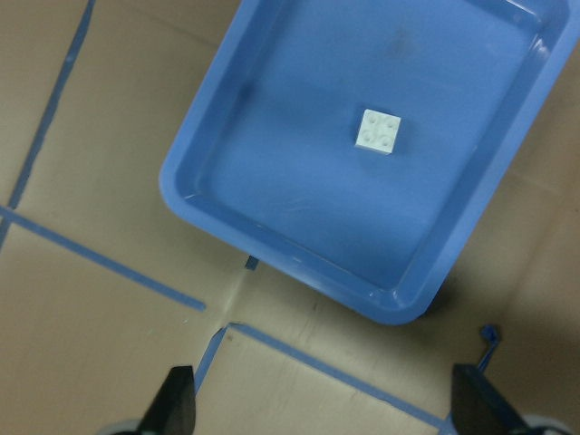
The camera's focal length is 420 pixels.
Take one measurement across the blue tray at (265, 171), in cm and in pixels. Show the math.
Real span ≈ 27.3 cm
Opposite edges: (229, 29), (502, 174)
Span in pixels = √((502 - 229)² + (174 - 29)²) = 309 px
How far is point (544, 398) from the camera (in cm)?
40.9
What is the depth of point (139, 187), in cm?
42.9
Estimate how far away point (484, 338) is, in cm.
41.0
